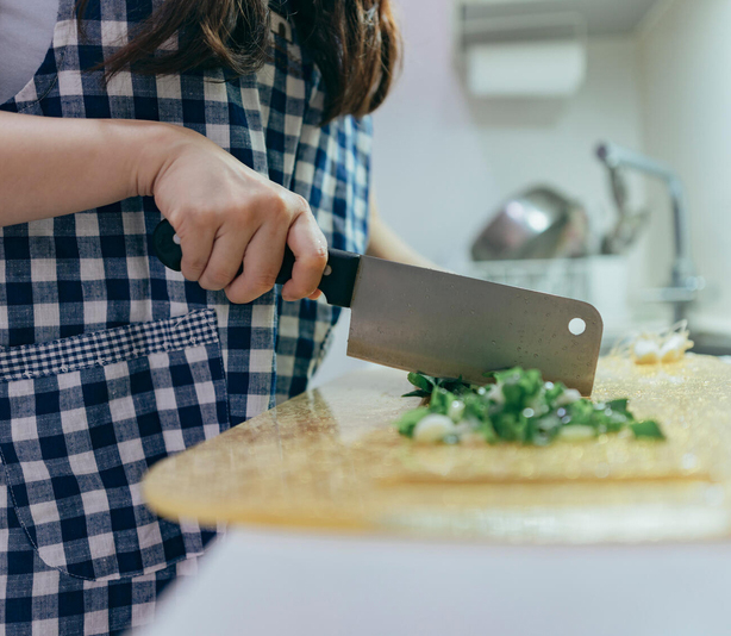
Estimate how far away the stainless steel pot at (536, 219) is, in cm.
164.1
